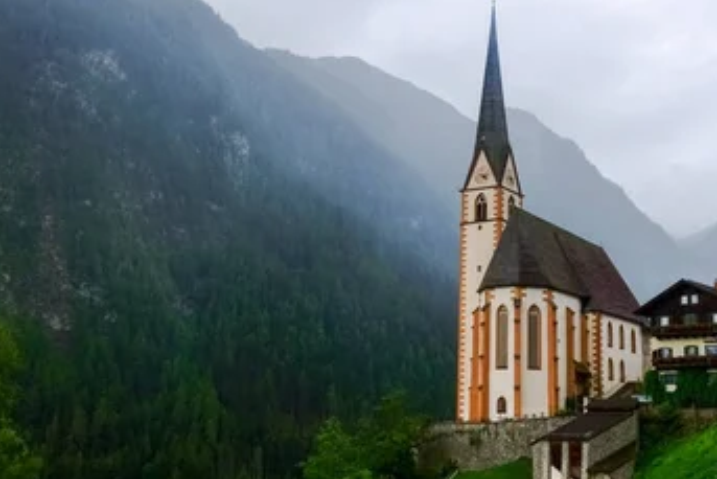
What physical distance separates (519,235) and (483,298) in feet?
17.3

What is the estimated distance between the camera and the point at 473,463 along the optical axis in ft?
192

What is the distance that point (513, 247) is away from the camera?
67.5 m

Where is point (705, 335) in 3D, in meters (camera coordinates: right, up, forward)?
(24.31, -6.77, 66.18)

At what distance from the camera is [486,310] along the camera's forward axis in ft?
218

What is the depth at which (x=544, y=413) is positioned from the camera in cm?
6384

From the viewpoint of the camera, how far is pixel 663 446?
5209 cm

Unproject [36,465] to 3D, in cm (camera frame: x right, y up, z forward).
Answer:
(-1043, -736, 3285)

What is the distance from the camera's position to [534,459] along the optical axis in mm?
52762

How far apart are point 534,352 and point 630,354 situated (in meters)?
12.2

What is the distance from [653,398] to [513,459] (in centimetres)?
935

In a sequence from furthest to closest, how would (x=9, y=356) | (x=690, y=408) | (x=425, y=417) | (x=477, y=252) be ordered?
(x=477, y=252) > (x=425, y=417) > (x=690, y=408) > (x=9, y=356)

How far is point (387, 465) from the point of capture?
191 feet

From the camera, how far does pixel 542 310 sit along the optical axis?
6584 cm

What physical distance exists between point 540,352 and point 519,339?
6.49 feet

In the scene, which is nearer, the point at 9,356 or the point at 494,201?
the point at 9,356

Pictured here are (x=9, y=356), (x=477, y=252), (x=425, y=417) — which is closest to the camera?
(x=9, y=356)

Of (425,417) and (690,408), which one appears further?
(425,417)

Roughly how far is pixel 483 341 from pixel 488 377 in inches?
96.5

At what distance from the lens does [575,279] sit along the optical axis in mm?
71068

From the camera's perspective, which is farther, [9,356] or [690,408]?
[690,408]

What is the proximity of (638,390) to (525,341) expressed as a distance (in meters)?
8.12

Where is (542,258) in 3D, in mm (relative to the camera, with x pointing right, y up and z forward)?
(13195, -1360, 68471)
